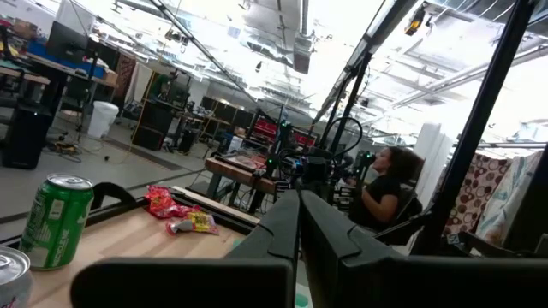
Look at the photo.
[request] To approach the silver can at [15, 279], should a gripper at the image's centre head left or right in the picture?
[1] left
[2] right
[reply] [1]
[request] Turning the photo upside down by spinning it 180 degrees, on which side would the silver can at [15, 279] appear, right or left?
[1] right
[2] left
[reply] [1]
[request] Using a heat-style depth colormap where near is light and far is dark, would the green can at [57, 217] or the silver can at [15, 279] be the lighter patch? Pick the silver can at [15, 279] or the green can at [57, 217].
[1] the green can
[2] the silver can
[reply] [2]
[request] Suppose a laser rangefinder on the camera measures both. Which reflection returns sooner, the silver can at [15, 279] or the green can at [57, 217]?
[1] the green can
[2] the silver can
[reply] [2]
